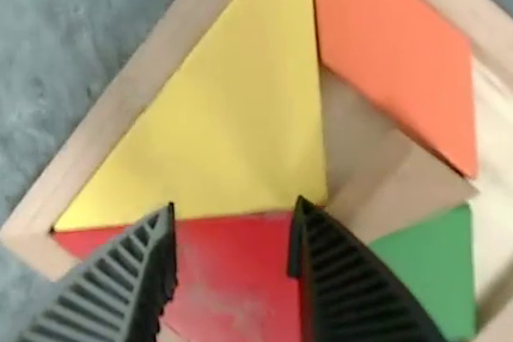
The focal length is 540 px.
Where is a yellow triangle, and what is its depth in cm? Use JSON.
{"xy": [227, 126], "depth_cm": 13.0}
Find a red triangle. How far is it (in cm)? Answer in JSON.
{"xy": [227, 304], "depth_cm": 13.8}
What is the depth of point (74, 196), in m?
0.135
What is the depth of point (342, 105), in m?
0.129
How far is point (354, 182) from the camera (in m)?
0.131
